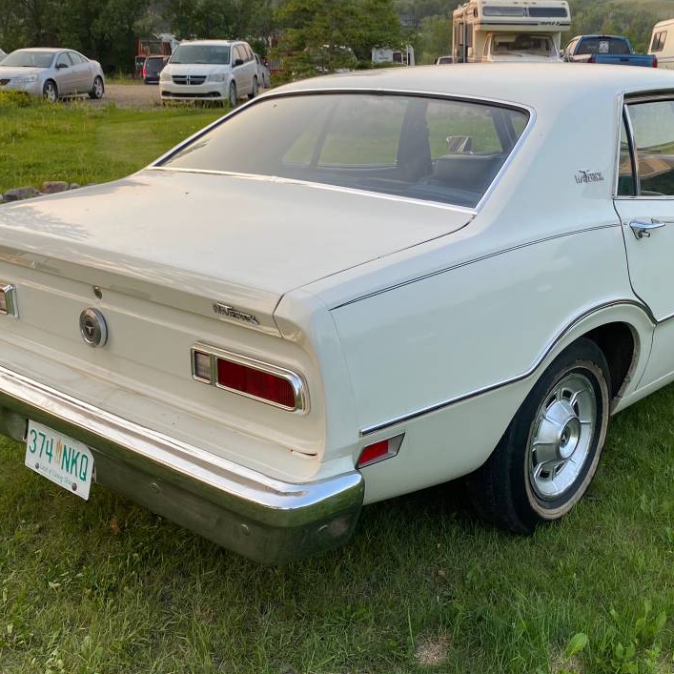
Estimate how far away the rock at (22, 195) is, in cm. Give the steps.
Opposite edges: (3, 196), (39, 190)
Actual size ≈ 32.3 cm
Size in pixels = sqrt((39 - 3)^2 + (196 - 190)^2) = 36 px
Focal length ≈ 840 px
Distance = focal length * actual size / size in pixels = 840 * 32.3 / 36 = 753.7 cm
